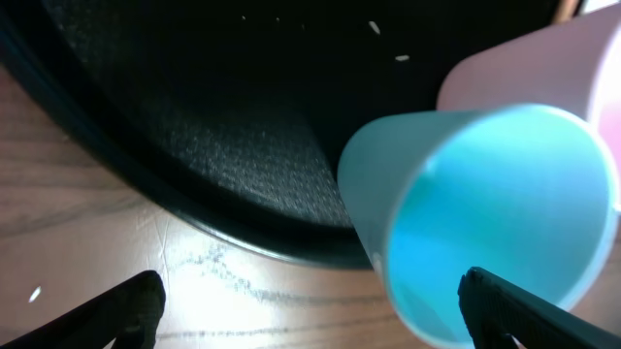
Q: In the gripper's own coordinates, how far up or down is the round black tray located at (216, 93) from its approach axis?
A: Up 0.044 metres
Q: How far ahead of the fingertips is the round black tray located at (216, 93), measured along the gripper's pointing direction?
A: Approximately 0.066 metres
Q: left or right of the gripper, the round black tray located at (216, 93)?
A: Left
